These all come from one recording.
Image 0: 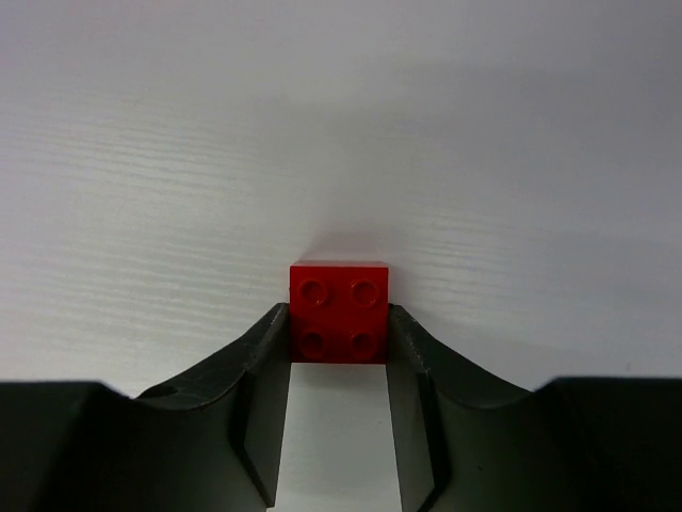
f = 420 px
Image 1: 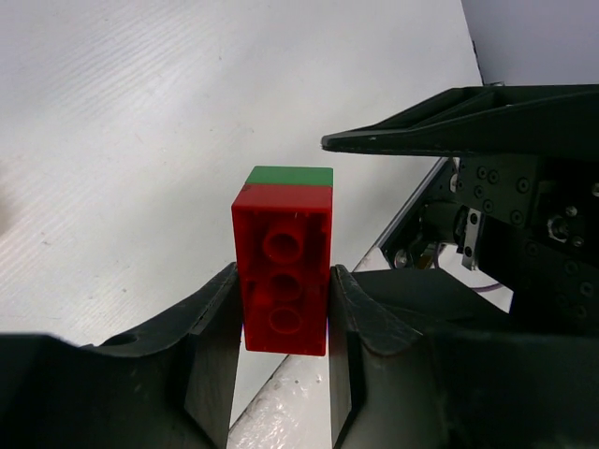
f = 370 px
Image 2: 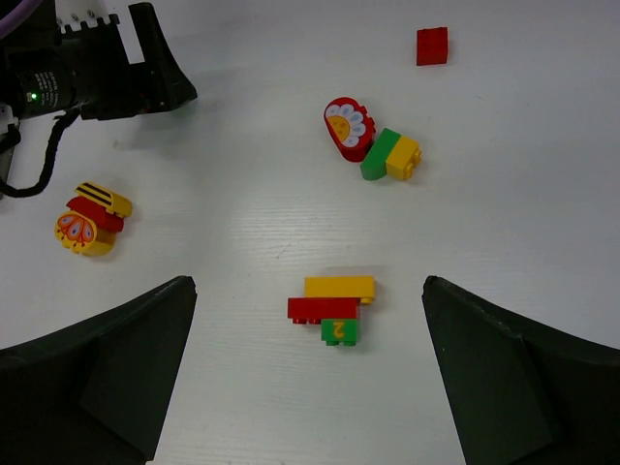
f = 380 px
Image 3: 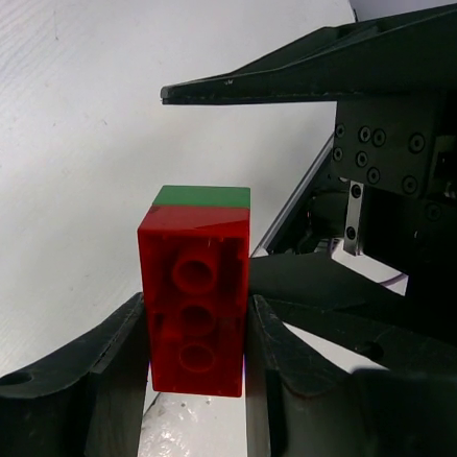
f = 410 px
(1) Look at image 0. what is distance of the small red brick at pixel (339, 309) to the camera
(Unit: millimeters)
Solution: Close to 132 millimeters.
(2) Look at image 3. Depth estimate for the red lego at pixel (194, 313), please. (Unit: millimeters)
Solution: Looks like 128 millimeters.
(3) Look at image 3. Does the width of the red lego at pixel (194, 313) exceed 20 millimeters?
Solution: yes
